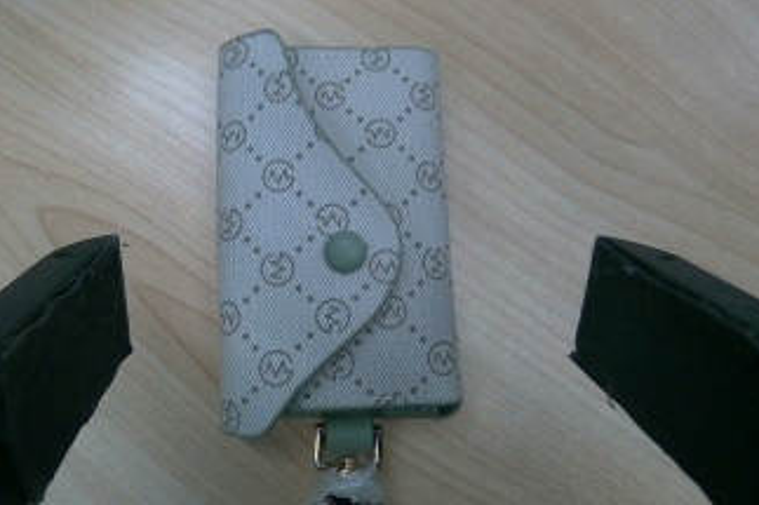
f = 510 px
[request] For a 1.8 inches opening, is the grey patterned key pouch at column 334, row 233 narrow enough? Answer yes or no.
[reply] no
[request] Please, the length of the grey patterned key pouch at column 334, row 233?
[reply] 4.0 inches
